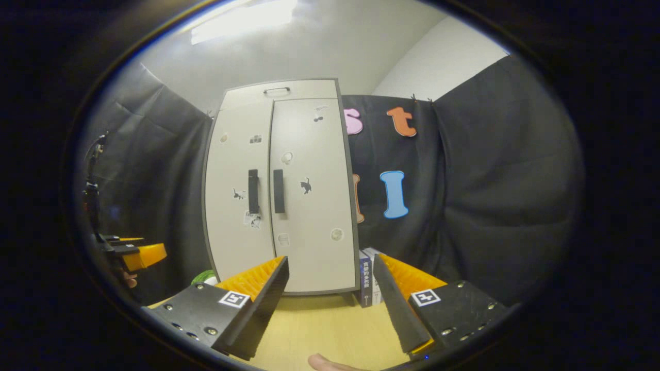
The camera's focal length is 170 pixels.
Is the gap between the camera and the surface at (235,78) smaller than 78 centimetres? Write 1 for yes and 0 for no.

0

Give me the range from the camera to the surface at (328,164). Reply in plain English.

The image puts the surface at (328,164) at a depth of 52.2 centimetres.

Of the surface at (412,127) and the surface at (365,258), which is a longer way from the camera? Reply in plain English.

Comparing how far the surface at (412,127) and the surface at (365,258) are from the camera, the farther is the surface at (412,127).

What's the depth to the surface at (306,79)? Reply in plain English.

The image puts the surface at (306,79) at a depth of 59.2 centimetres.

please estimate depth for the surface at (319,298)
Reply in plain English.

As far as I can tell, the surface at (319,298) is 54.7 centimetres from the camera.

So how far away from us is the surface at (286,75) in this picture? Reply in plain English.

The z-distance from the camera to the surface at (286,75) is 164.8 centimetres.

